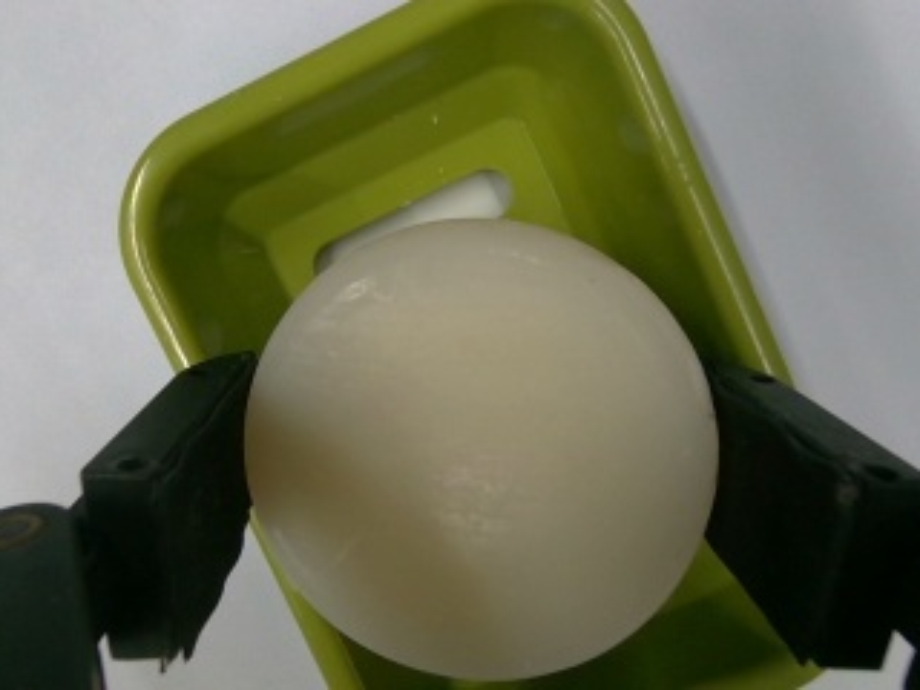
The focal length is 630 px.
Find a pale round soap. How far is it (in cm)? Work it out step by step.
Position in the image: (481, 426)
Opposite edges: (248, 451), (714, 451)
Span in the image = 714 - 248 = 466 px
True span ≈ 6.0 cm
Depth = focal length × true span / span in the image = 630 × 6.0 / 466 = 8.1 cm
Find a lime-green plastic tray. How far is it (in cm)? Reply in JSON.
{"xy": [470, 87], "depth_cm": 11.6}
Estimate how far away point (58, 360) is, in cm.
14.3
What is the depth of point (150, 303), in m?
0.104
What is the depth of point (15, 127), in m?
0.138
